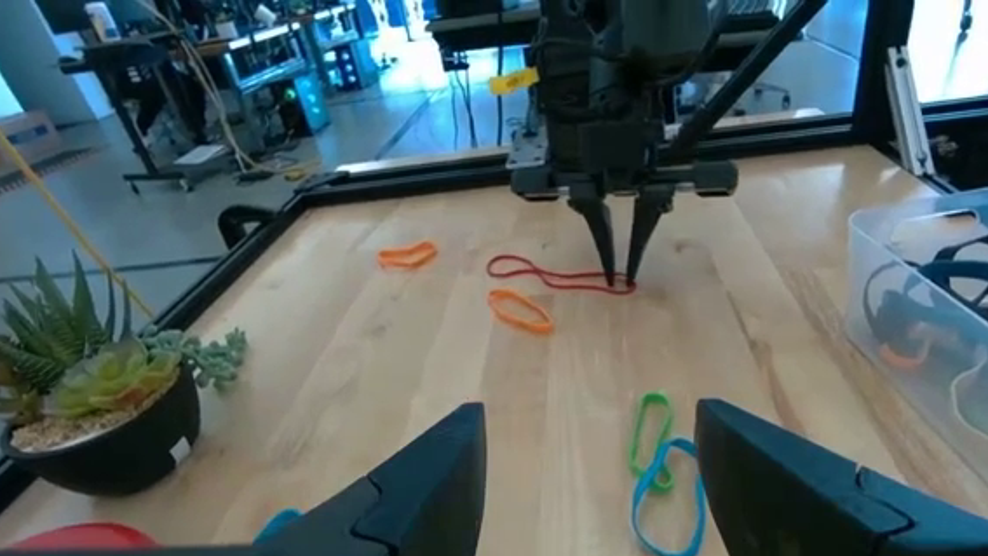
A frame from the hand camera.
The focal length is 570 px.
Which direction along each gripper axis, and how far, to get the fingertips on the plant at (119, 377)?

25.2 centimetres left, then 8.7 centimetres down, then 19.5 centimetres forward

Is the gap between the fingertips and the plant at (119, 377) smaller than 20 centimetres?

No

